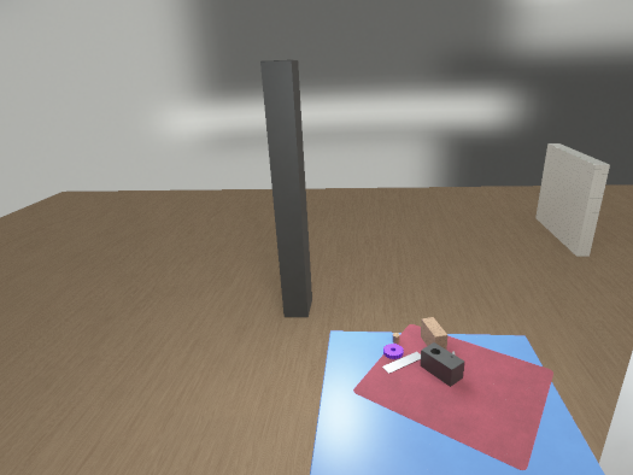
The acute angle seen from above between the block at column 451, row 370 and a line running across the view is 55°.
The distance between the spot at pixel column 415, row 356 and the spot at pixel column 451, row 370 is 12 centimetres.
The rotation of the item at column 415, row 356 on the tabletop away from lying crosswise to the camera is 28°.
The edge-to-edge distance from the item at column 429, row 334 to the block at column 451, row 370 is 1 centimetre.
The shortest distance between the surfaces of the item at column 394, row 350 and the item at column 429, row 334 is 7 centimetres.
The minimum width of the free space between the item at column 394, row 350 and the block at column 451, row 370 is 5 centimetres.
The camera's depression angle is 23°.
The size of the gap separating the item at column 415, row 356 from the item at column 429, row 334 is 3 centimetres.
